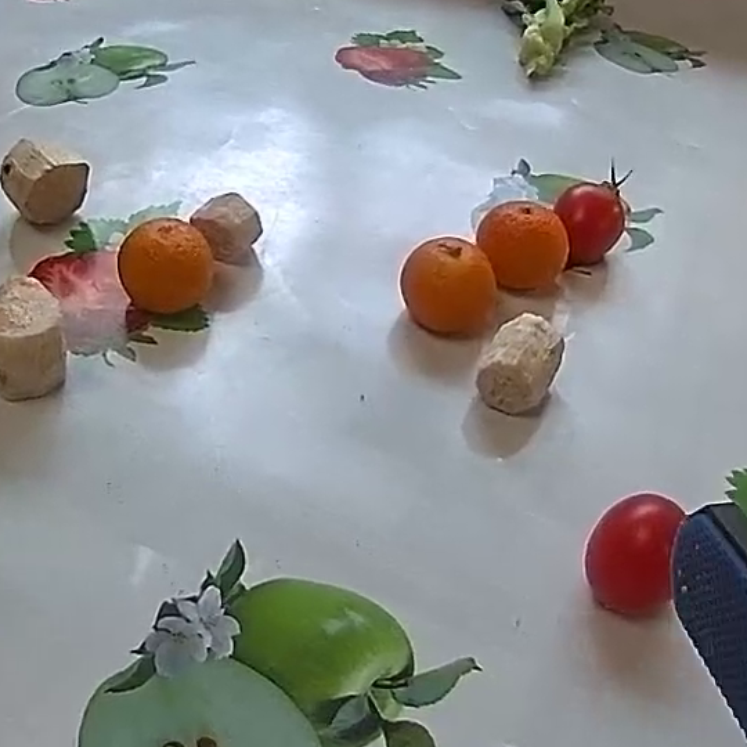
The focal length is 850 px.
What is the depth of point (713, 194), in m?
0.403
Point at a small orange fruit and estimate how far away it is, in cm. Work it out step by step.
Pixel: (448, 287)
Edge pixels: (448, 237), (448, 335)
Apparent size = 335 - 237 = 98 px
Physical size ≈ 3.5 cm
Distance = focal length * physical size / apparent size = 850 * 3.5 / 98 = 30.4 cm
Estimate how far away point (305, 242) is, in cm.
34.6
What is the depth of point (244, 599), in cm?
21.4
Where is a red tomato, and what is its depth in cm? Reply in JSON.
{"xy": [625, 555], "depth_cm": 20.3}
